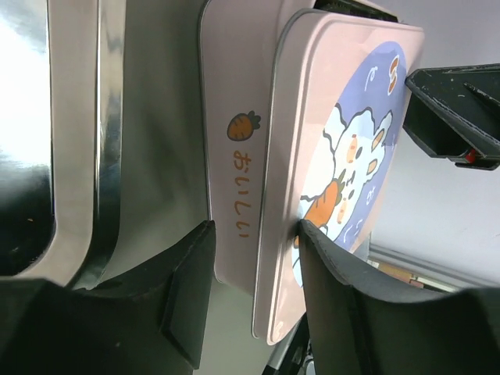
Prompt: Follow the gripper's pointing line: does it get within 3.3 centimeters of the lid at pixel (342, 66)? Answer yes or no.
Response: no

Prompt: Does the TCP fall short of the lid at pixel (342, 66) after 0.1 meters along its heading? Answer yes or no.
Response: no

